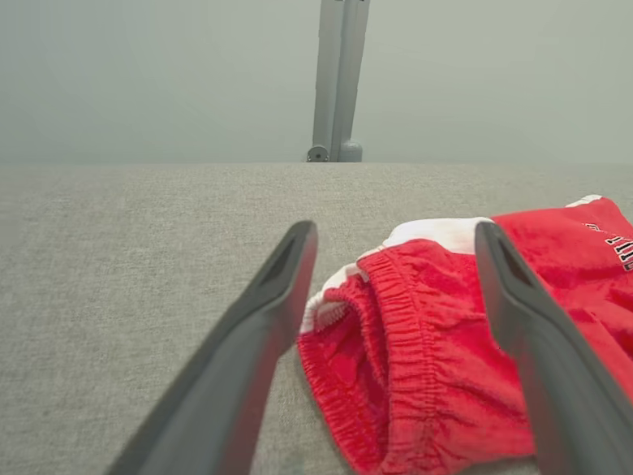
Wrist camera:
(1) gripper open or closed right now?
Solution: Open
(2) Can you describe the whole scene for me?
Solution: A red and white piece of fabric with a gathered, elastic-looking edge lies crumpled on a grey surface, running off the right side of the view. Two dark grey gripper fingers reach in from the bottom. Behind the surface is a plain pale wall or panel with a metal upright in front of it.
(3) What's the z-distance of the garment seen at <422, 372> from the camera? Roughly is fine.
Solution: Roughly 15 cm.
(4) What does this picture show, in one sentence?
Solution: A robot gripper's two fingers are over a crumpled red and white garment on a grey surface.
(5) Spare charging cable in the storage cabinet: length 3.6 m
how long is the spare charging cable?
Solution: 3.6 m
